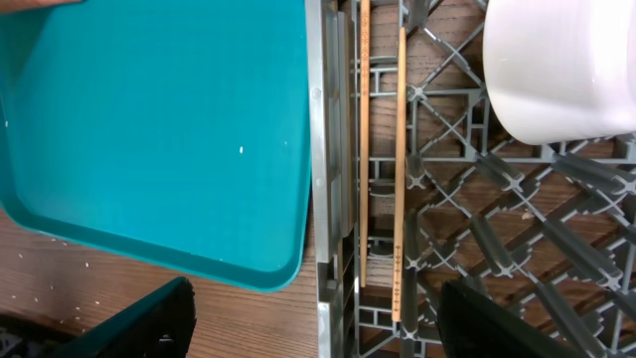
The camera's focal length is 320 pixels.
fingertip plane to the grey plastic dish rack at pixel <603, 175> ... 10.7 centimetres
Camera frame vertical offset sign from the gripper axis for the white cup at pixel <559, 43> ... Up
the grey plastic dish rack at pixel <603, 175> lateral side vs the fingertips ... Right
